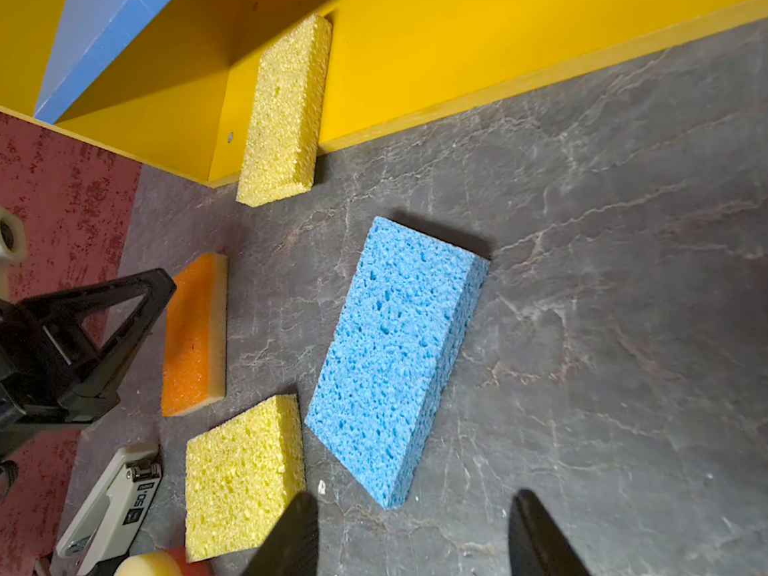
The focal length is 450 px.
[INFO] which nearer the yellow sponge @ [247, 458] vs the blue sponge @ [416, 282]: the blue sponge
